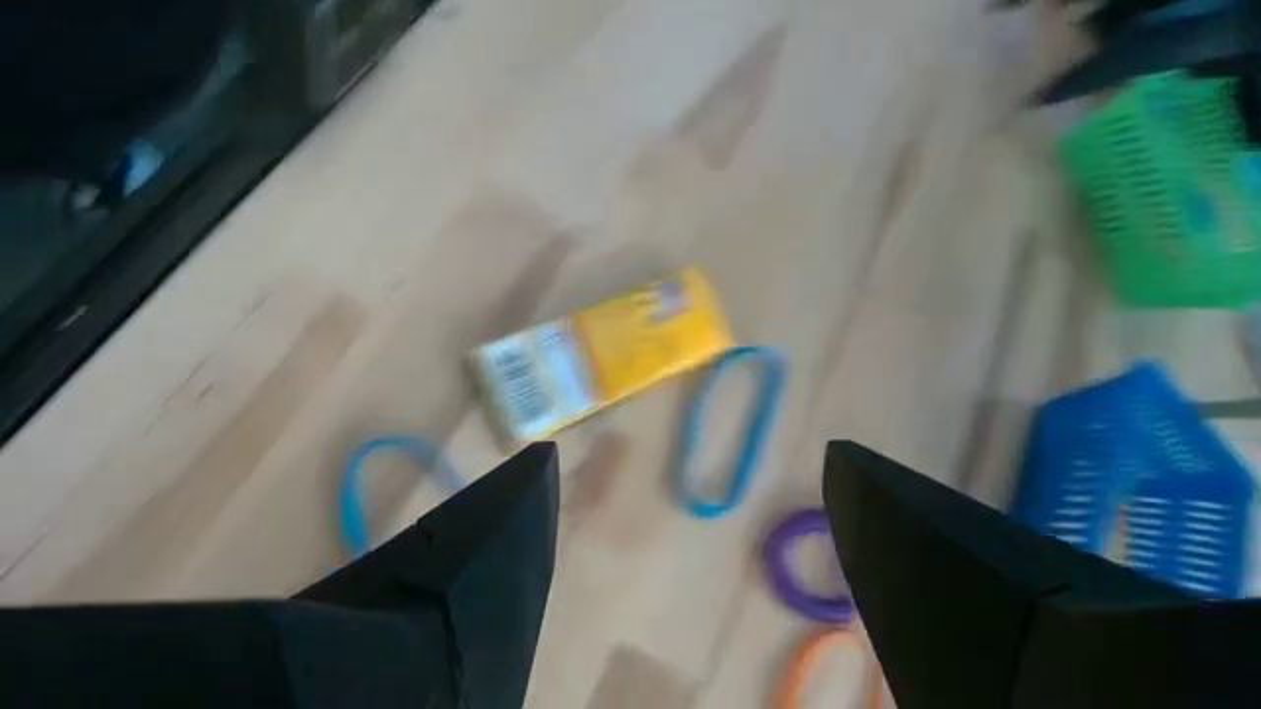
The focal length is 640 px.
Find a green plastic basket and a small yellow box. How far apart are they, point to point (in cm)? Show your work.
Green plastic basket: at (1163, 166), depth ~ 37.7 cm
Small yellow box: at (576, 363), depth ~ 22.2 cm
Gap in the image plane ~ 35.2 cm
Depth gap = 37.7 - 22.2 = 15.5 cm
Straight-line distance = sqrt(gap in the image plane**2 + depth gap**2) = sqrt(35.2**2 + 15.5**2) = 38.5 cm
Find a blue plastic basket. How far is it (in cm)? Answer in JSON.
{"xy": [1128, 453], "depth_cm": 28.9}
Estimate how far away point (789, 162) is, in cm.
30.6
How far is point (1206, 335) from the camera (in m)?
0.474
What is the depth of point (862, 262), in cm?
31.6
